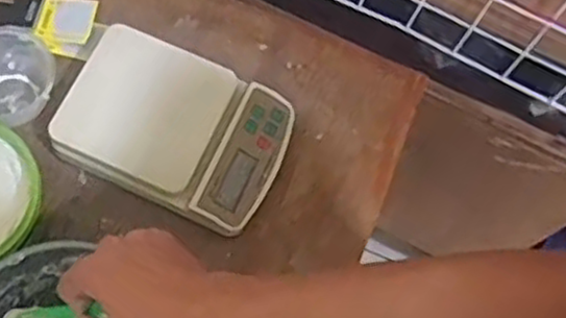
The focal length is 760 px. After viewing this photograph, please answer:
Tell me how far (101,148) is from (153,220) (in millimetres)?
89

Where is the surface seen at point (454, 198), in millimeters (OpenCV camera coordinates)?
(260, 62, 1219)

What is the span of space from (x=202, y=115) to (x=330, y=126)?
0.484 ft

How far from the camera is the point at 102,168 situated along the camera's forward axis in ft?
2.412

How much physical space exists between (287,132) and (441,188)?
0.486m

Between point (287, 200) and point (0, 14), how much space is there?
38.7 centimetres

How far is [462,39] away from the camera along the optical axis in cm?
87.8

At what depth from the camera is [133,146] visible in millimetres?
754

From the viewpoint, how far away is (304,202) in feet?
2.604

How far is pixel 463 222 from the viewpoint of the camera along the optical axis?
1.253m

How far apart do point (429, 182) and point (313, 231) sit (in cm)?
48.0

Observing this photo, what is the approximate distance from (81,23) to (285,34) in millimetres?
226

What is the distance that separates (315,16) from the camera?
0.980 m

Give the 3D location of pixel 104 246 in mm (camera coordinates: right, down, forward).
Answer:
(-131, 64, 544)

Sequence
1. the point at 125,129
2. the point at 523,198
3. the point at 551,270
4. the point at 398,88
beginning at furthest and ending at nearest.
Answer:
1. the point at 523,198
2. the point at 398,88
3. the point at 125,129
4. the point at 551,270

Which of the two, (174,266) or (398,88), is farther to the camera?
(398,88)

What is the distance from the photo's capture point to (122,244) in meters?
0.547

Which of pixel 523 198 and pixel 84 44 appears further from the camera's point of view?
pixel 523 198

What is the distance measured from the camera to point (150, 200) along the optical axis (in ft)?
2.463

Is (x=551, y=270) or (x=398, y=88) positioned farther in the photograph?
(x=398, y=88)

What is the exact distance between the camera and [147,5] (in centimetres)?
86.4

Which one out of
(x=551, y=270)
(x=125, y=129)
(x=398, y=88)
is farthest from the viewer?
(x=398, y=88)

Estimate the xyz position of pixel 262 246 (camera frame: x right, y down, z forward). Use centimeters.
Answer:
(-2.2, 8.8, 76.4)
